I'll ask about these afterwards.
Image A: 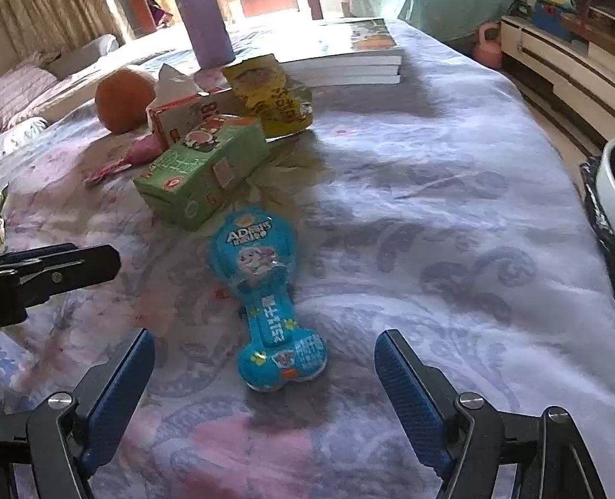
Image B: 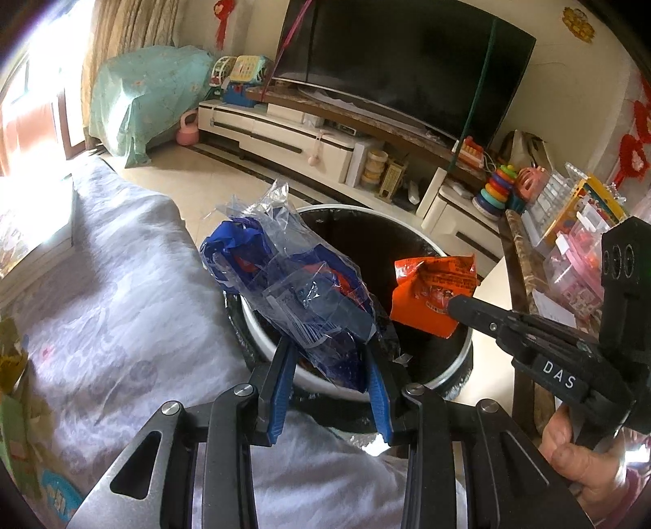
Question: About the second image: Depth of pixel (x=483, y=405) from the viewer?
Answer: 0.063 meters

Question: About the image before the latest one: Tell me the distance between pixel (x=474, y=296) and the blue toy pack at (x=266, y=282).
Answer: 0.091 meters

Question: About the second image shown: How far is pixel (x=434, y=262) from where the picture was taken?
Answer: 0.175 meters

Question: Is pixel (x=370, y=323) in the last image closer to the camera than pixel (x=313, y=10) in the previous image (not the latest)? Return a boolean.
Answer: true

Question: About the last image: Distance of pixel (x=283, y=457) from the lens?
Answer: 0.120 meters

